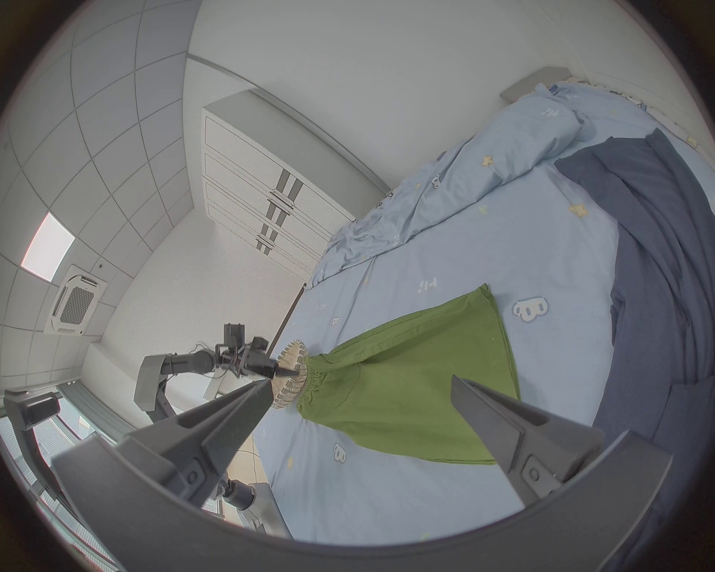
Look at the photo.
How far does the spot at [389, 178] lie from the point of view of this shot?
61.0 inches.
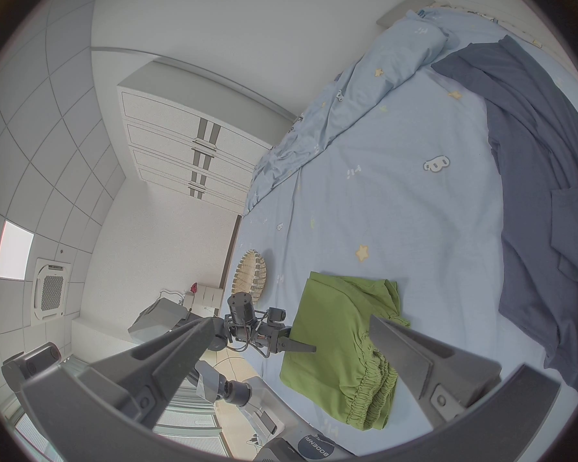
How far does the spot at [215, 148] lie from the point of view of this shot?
56.3 inches.
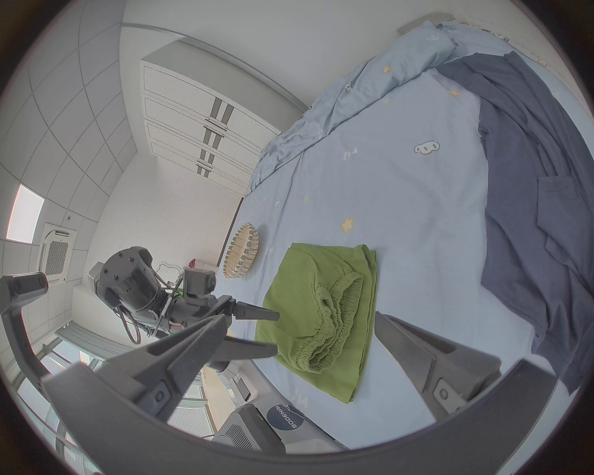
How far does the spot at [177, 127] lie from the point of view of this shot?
51.2 inches.
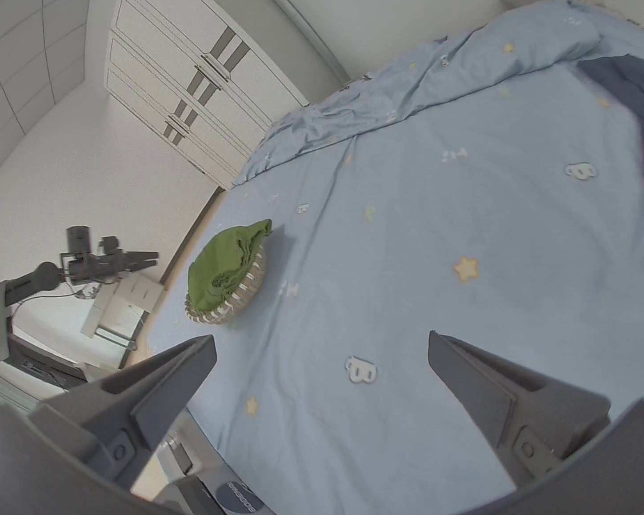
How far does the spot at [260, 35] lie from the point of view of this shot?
35.2 inches.
